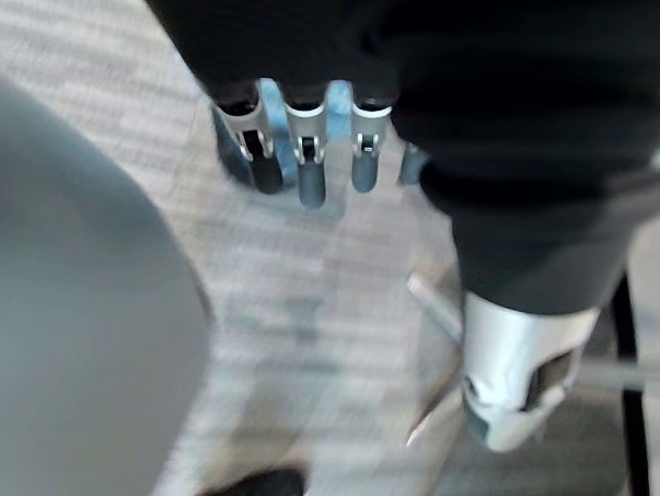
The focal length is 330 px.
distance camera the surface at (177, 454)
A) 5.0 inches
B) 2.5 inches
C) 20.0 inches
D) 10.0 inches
C
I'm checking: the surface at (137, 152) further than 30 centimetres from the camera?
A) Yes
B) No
A
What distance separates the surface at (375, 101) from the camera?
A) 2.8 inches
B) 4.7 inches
B
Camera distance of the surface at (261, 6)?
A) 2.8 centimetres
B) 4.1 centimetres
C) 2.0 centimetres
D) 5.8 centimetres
D
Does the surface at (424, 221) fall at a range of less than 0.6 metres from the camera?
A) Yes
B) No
B
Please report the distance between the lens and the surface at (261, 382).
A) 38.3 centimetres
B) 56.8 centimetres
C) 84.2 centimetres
B
